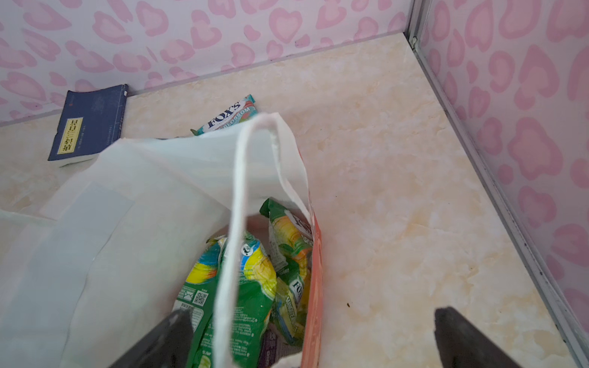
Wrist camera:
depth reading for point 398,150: 43.9 centimeters
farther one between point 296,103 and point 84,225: Point 296,103
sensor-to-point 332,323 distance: 34.7 centimeters
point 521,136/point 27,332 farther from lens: Point 521,136
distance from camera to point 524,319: 30.7 centimeters
